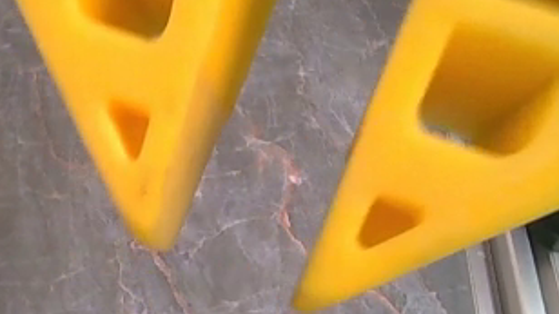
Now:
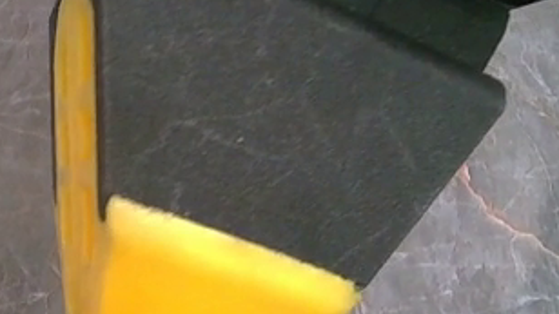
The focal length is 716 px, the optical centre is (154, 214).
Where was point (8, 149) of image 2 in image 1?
out of view
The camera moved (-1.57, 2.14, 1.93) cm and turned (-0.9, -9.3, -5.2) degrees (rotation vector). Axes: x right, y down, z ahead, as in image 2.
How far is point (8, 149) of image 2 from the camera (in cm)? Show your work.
Match in image 1: out of view, so can't triangulate
Estimated depth ≈ 28.8 cm
